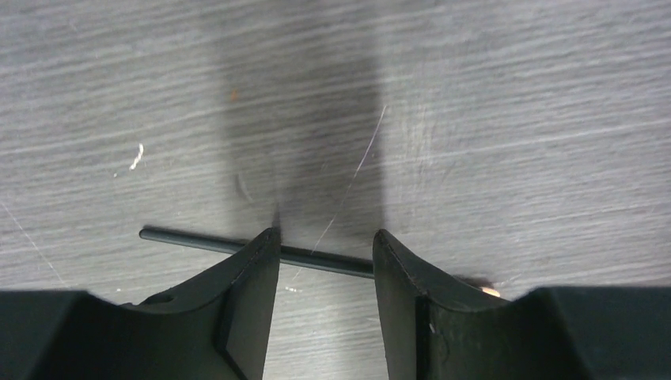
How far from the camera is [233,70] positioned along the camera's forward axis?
12.0cm

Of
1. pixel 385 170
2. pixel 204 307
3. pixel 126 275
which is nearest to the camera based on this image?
pixel 204 307

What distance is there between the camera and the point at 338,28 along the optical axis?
11.5 centimetres

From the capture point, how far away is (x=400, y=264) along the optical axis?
99mm

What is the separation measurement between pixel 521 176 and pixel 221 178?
0.403 ft

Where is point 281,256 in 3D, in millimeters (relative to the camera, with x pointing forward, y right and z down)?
(155, -23, 28)

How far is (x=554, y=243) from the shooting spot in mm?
155

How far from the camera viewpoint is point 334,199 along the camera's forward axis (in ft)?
0.470

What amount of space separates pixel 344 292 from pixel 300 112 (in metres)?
0.089

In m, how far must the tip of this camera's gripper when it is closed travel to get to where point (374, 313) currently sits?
0.054

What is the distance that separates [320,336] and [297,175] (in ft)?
0.301

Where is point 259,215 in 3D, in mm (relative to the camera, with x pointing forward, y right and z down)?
(146, -31, 9)

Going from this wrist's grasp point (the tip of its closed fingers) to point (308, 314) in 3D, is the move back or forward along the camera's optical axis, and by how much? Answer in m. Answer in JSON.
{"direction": "forward", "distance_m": 0.022}

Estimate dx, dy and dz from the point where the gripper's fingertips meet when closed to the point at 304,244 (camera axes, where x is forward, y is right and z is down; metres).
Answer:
(0.004, -0.009, 0.004)

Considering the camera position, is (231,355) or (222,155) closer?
(231,355)

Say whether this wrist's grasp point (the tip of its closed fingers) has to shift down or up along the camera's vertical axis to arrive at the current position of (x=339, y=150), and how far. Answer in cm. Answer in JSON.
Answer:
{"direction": "up", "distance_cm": 3.5}

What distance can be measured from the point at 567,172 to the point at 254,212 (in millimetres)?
132

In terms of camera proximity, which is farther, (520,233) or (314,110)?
(520,233)

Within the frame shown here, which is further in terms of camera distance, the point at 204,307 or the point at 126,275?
the point at 126,275

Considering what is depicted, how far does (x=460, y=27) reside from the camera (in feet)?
0.379

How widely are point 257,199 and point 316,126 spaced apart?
39 millimetres

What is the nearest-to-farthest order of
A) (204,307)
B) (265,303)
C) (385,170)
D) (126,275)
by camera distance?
1. (204,307)
2. (265,303)
3. (385,170)
4. (126,275)

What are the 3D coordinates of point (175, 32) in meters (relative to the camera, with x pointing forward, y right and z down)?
(0.115, -0.053, -0.055)

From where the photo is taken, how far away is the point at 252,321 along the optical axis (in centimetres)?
9.4

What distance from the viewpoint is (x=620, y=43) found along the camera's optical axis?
119mm

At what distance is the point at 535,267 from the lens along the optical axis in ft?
0.530

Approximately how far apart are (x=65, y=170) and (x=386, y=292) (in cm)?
13.4
